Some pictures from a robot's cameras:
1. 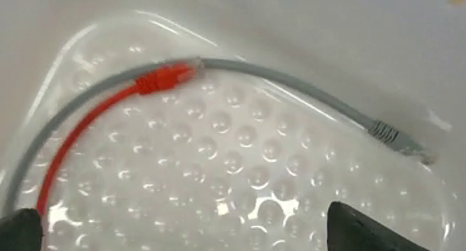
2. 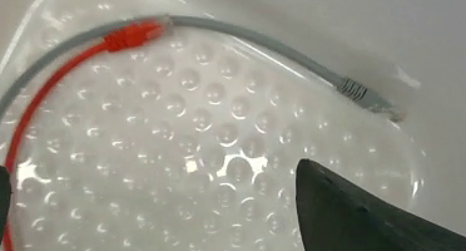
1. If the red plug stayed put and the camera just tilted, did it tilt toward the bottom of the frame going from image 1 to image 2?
yes
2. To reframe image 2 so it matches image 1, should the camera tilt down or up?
up
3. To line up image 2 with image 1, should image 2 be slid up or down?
down
